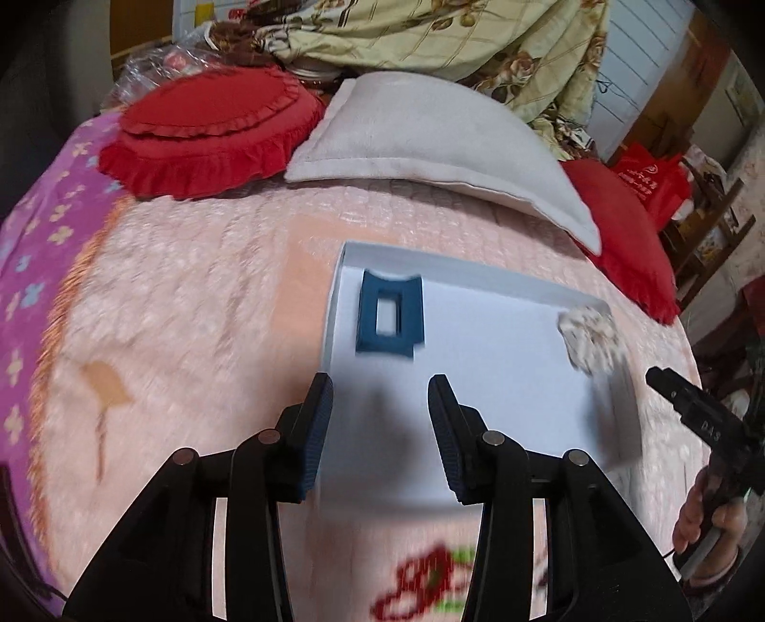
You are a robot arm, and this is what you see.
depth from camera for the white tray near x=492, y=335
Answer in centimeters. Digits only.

26.2

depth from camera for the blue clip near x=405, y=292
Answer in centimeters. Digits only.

23.0

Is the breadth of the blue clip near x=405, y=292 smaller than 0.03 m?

Nope.

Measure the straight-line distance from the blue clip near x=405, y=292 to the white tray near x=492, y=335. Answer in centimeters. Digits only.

9.9

